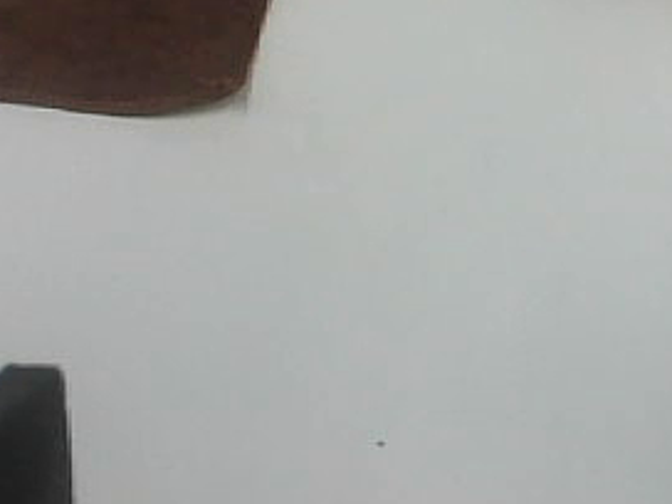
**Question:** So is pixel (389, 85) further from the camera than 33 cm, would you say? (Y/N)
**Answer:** Y.

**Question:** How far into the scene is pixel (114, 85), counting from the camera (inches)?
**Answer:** The camera is 17.9 in from pixel (114, 85).

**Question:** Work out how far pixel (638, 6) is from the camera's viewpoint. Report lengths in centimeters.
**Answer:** I'd say 48.1 cm.

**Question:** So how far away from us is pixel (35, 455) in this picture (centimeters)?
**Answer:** Around 11.0 cm.

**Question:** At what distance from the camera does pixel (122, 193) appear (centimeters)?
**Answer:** Pixel (122, 193) sits about 43.1 cm away.

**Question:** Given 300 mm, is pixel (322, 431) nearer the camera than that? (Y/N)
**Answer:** N.

